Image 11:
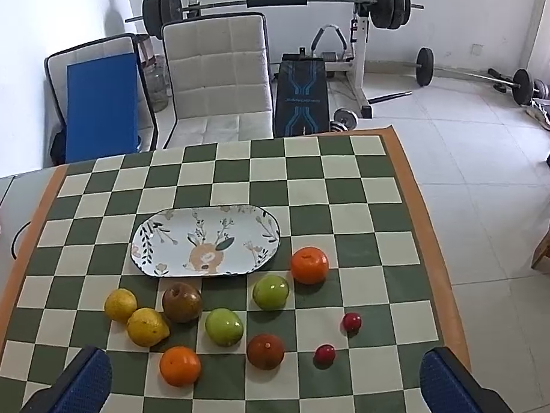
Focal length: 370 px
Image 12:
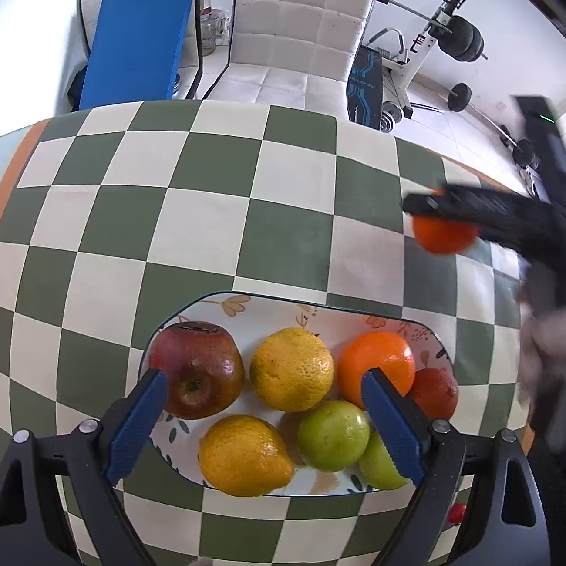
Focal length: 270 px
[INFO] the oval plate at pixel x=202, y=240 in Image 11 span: 11 inches.
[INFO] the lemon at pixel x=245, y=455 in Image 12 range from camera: 5 inches.
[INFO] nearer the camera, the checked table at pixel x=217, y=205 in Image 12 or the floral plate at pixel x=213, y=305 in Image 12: The floral plate.
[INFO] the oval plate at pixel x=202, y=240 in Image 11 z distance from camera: 27 inches.
